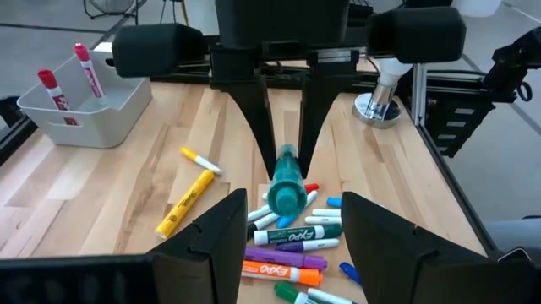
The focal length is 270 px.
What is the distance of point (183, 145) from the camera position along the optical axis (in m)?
0.483

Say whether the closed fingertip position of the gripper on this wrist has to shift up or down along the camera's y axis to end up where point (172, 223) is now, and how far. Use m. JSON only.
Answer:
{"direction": "down", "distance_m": 0.072}

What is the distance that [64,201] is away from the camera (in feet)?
1.272

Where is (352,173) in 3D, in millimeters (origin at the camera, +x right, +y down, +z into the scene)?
(135, 32, 462)

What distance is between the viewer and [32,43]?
7.864 ft

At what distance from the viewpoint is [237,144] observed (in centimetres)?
49.2

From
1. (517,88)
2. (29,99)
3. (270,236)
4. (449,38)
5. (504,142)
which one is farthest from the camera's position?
(504,142)

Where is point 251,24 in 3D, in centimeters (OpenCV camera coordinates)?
(-1.0, -6.2, 13.1)

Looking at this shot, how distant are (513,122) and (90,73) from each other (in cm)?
263.9

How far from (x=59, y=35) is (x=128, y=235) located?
10.090 ft

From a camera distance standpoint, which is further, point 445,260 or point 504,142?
point 504,142

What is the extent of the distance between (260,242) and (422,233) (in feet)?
0.989

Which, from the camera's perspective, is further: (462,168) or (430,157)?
(462,168)

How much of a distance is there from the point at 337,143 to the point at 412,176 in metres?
0.139

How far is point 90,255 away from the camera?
0.338 metres

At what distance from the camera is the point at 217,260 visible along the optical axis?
65 millimetres

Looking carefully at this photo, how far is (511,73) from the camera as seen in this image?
60.6 centimetres

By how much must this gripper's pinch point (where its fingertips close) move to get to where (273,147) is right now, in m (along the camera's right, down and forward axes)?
(-0.010, -0.024, 0.072)

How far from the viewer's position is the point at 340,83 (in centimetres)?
15.9

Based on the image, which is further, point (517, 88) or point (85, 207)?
point (517, 88)

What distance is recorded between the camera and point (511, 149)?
1.826 m

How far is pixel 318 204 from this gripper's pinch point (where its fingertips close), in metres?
0.313

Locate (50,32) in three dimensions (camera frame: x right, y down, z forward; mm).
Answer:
(-2101, -1153, 2557)

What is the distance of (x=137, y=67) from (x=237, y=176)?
308 mm

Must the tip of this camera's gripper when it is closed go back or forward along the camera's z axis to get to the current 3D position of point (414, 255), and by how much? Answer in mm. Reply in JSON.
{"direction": "back", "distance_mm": 48}

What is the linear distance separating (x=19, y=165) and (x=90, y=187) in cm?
13.0

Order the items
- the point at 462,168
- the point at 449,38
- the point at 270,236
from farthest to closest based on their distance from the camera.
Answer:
the point at 462,168 → the point at 270,236 → the point at 449,38
